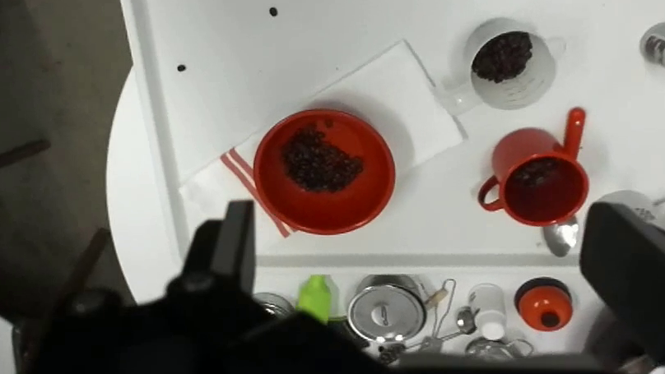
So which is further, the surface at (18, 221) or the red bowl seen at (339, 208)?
The surface at (18, 221)
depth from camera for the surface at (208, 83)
72.0 centimetres
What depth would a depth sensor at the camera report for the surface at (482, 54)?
66.4 centimetres
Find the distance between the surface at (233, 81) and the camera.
71.6 centimetres
